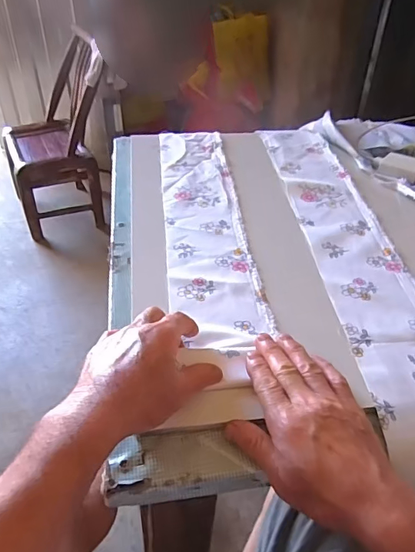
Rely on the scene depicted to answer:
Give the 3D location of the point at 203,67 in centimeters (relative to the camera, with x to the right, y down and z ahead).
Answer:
(-1.9, -95.1, 203.3)

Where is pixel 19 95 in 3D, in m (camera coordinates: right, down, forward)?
(-0.810, -0.778, 1.928)

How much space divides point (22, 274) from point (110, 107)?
851 millimetres

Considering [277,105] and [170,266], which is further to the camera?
[277,105]

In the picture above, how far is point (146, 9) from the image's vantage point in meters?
1.850

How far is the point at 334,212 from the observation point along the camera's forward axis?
0.645m

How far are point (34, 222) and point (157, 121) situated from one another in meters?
0.830

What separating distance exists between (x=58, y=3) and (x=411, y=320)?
1.763 meters

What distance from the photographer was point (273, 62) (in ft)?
6.873

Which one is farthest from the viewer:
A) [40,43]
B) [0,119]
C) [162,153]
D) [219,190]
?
[0,119]

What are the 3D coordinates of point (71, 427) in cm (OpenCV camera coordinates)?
(-8.6, 9.6, 28.5)

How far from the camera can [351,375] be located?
42.6 centimetres

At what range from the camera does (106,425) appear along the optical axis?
29.7 cm

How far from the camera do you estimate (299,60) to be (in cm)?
193.1

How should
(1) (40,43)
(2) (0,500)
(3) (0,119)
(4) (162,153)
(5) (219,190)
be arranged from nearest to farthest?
(2) (0,500) → (5) (219,190) → (4) (162,153) → (1) (40,43) → (3) (0,119)

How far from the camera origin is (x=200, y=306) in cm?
48.5

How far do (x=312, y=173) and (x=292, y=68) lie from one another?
4.858 feet

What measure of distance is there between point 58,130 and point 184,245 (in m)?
1.393

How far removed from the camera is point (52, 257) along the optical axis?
1.556 metres

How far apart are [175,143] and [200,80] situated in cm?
143.2

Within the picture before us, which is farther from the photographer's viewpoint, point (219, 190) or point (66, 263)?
point (66, 263)

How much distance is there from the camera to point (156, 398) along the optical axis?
330 mm
